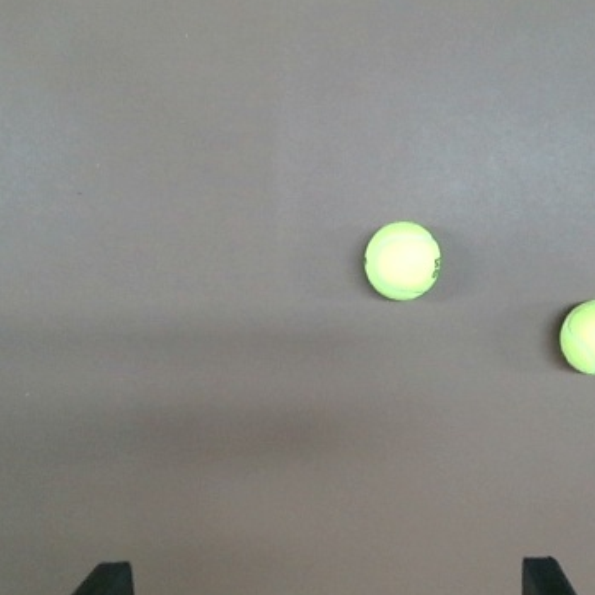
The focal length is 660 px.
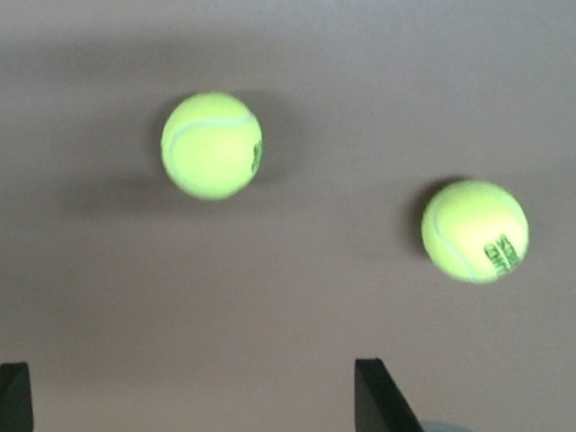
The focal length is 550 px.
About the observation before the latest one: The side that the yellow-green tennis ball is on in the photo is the right.
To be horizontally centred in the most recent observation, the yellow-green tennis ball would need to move left.
